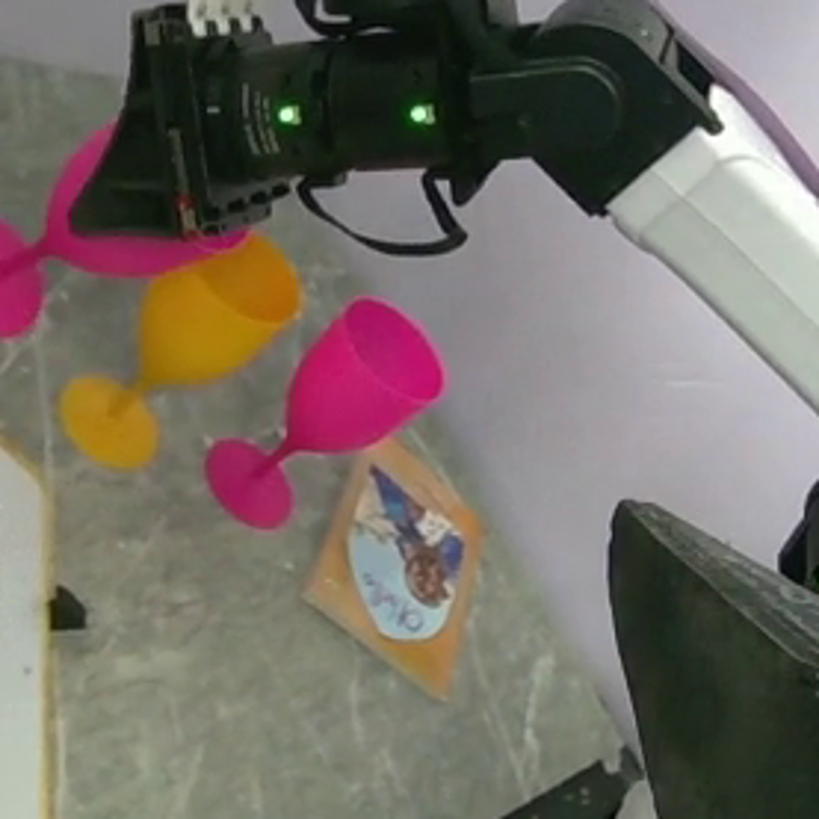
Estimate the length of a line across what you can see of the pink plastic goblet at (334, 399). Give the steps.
True span ≈ 18.3 cm
Edges: (217, 494), (421, 329)
Span in the image = √((421 - 217)² + (494 - 329)²) = 262 px
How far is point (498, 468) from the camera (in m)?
1.047
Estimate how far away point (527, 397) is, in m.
1.023
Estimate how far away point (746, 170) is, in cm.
41.7
